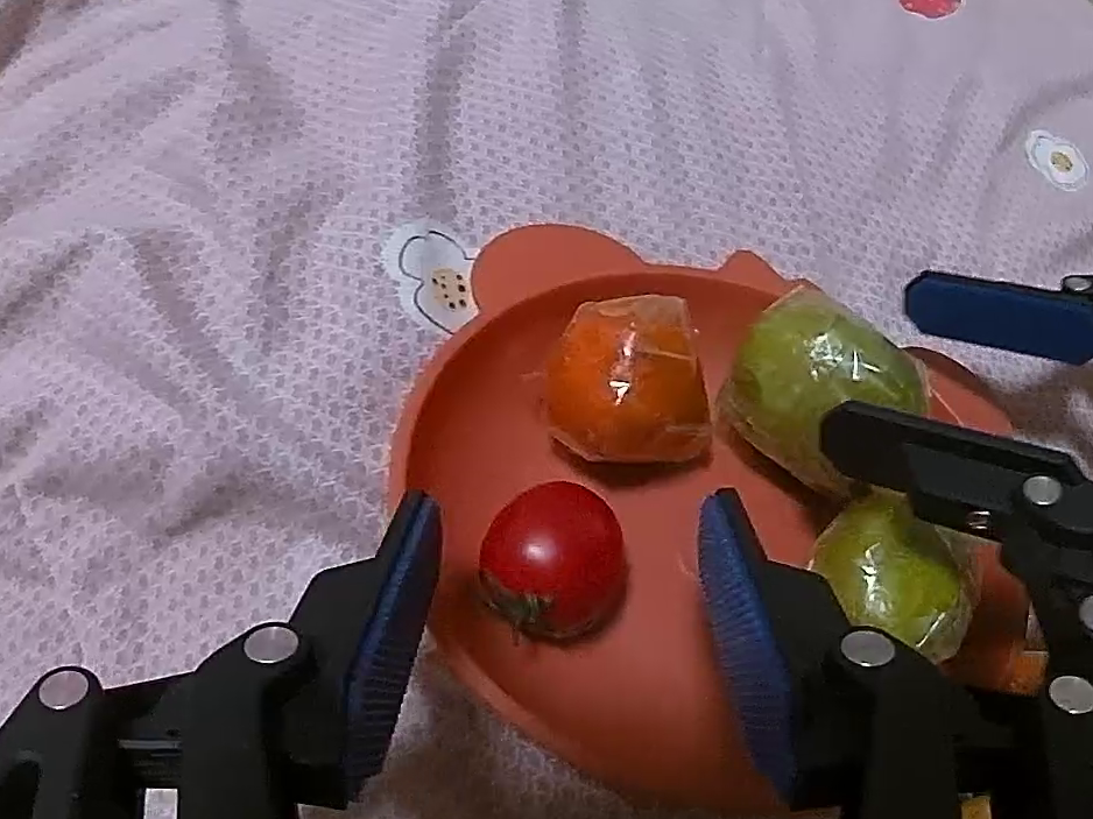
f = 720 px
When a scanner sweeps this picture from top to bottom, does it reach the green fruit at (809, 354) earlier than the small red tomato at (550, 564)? Yes.
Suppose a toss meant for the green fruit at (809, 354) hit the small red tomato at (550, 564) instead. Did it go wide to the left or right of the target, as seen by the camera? Left.
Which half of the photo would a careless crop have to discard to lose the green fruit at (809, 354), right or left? Right.
